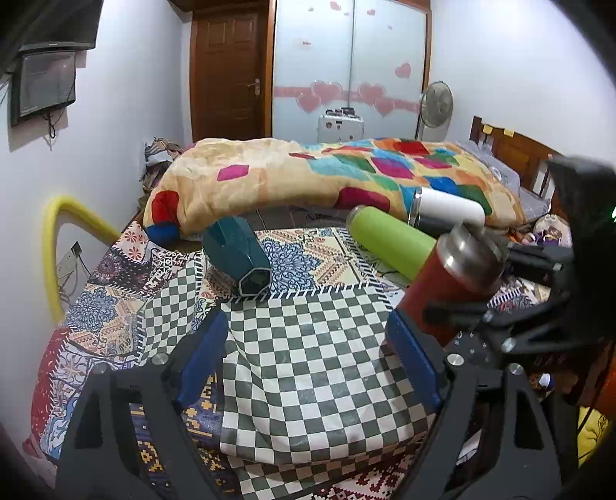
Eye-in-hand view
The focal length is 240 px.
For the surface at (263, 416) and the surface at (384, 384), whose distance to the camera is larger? surface at (384, 384)
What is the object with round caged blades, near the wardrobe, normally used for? Blowing air to cool people
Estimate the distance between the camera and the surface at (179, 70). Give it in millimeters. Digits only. 1739
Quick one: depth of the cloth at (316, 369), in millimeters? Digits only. 198
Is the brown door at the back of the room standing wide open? No, the brown door is closed.
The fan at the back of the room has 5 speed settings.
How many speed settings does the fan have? 5 speed settings
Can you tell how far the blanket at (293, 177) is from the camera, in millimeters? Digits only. 582
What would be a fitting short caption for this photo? Robot gripper in a bedroom
